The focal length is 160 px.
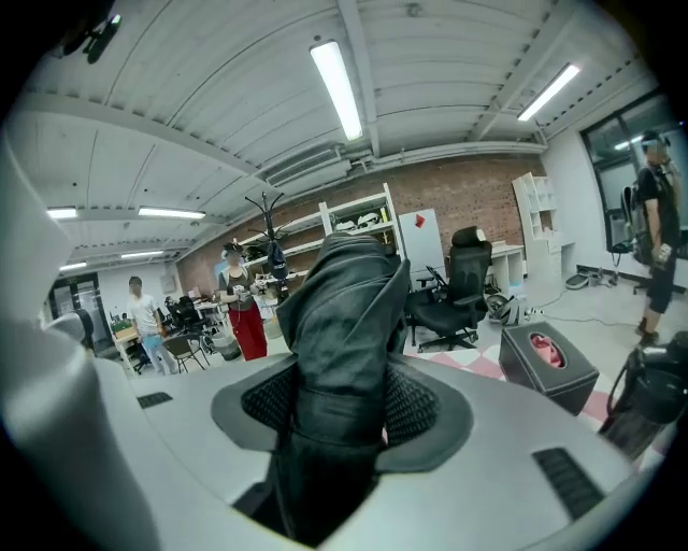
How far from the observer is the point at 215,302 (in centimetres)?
394.2

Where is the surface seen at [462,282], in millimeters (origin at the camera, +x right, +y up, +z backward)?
(1162, -78, -1385)

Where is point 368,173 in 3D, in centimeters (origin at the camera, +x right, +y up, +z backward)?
(46.8, 192.2, -281.0)

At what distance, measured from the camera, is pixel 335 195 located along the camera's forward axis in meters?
3.023

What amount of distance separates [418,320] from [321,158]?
8.579ft

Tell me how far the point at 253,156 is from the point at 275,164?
1.255 ft

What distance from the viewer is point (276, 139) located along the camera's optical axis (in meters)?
1.790

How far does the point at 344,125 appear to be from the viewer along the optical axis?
1417mm

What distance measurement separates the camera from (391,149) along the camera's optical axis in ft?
8.501

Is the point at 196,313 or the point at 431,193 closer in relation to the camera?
the point at 431,193

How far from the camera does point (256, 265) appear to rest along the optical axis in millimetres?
3446

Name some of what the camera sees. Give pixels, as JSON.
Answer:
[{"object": "black tissue box", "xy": [548, 361]}, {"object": "folded umbrella", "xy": [339, 324]}]

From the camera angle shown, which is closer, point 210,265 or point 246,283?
point 246,283

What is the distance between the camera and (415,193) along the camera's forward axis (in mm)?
2685

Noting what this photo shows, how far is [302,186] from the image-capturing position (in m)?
2.859

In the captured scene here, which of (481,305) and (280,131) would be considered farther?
(280,131)

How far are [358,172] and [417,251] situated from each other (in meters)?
1.798

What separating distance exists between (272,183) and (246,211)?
65.78 inches
